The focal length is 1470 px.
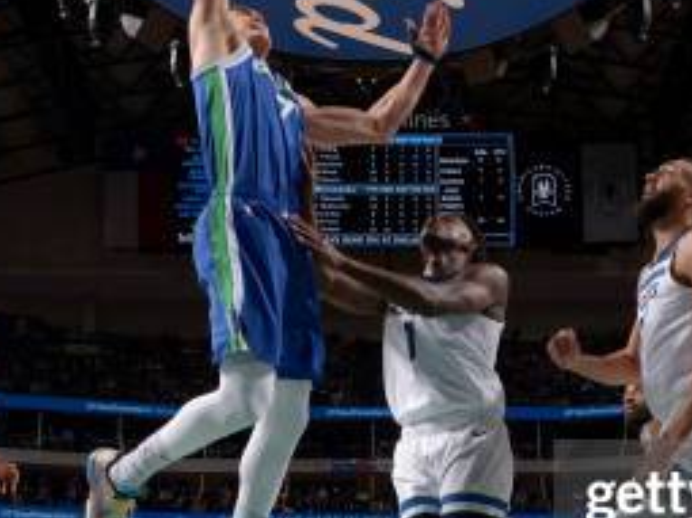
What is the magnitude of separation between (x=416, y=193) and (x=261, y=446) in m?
18.6

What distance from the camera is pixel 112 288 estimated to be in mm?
40959

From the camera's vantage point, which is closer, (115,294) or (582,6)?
(582,6)

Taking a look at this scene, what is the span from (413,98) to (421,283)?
2.68 feet

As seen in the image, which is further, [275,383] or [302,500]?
[302,500]

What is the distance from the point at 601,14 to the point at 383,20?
1077 millimetres

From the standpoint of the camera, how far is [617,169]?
92.9ft

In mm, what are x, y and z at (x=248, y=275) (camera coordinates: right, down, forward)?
(-310, 53, 4692)

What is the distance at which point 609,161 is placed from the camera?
28.3 m

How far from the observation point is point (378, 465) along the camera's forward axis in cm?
3631

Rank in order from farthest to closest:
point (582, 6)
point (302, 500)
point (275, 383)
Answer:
point (302, 500) → point (582, 6) → point (275, 383)

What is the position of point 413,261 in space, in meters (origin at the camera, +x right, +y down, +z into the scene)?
(1.64, 0.07, 35.35)

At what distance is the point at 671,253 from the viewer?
5.22 metres

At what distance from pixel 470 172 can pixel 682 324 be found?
63.0 ft

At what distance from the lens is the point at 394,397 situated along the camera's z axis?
5.89 metres

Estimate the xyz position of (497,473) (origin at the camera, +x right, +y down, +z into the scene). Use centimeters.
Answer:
(59, 83, 561)

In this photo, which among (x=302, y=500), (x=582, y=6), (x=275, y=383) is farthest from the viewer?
(x=302, y=500)

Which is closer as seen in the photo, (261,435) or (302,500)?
(261,435)

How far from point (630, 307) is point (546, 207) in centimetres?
1581

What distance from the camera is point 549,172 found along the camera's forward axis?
26791 millimetres

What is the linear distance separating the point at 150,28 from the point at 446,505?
2.96 metres

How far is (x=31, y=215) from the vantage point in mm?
39384

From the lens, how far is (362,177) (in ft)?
76.1
